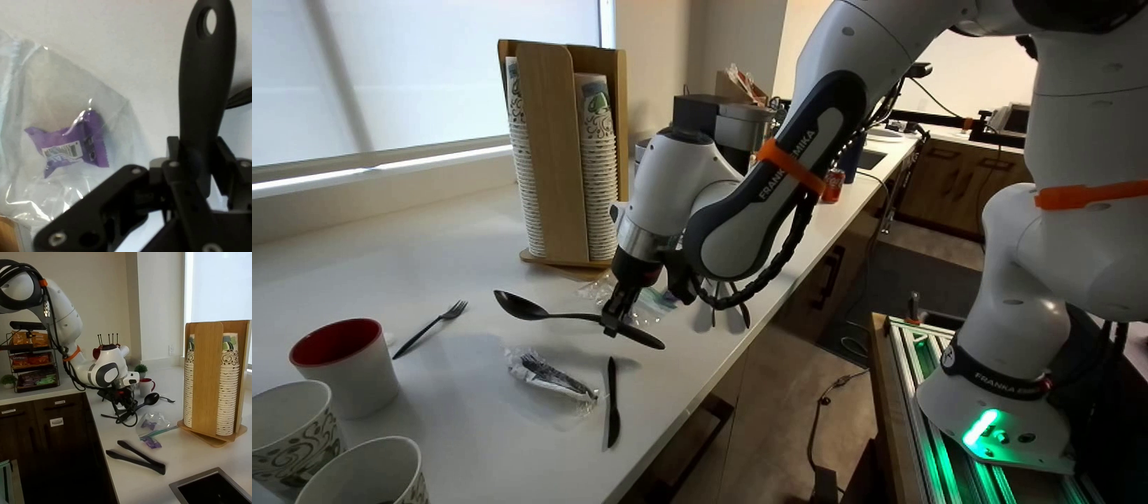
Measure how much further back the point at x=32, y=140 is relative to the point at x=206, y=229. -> about 14.8 cm
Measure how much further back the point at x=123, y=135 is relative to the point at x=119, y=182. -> about 10.7 cm
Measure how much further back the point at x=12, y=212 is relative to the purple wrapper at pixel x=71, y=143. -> about 7.7 cm
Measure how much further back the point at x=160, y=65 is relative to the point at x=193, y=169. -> about 2.6 cm
